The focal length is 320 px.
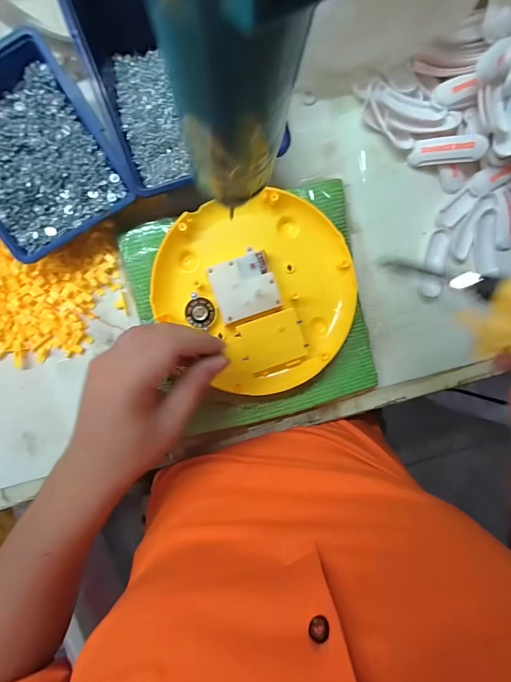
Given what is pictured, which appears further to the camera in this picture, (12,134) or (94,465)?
(12,134)

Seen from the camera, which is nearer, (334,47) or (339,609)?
(339,609)

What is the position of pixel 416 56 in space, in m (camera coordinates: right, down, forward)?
(0.152, -0.267, 0.306)

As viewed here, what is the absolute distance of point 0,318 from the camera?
314 millimetres

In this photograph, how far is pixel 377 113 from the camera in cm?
31.6

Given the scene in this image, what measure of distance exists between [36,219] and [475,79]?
0.413 m

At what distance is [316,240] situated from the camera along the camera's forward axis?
308 mm

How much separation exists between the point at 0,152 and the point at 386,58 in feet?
1.170

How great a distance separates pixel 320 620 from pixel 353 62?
0.436 m

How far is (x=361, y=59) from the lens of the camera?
1.004 ft

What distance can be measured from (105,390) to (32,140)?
0.757 ft

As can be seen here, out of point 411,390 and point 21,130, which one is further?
point 411,390

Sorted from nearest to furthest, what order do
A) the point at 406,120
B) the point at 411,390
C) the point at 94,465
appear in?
the point at 94,465 → the point at 406,120 → the point at 411,390

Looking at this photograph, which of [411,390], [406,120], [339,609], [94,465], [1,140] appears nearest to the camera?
[339,609]

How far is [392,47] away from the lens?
0.302 metres

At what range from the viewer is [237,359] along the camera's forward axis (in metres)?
0.305

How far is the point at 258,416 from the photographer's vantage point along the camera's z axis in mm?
337

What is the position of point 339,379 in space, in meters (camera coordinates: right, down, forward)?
(0.089, 0.040, 0.342)

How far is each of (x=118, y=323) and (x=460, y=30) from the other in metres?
0.421

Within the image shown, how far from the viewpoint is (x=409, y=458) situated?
1079mm

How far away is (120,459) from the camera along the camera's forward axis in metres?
0.212

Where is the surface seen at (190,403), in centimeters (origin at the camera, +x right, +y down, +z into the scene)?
(-4.7, 4.5, 23.2)

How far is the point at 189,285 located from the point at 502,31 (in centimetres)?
35.6
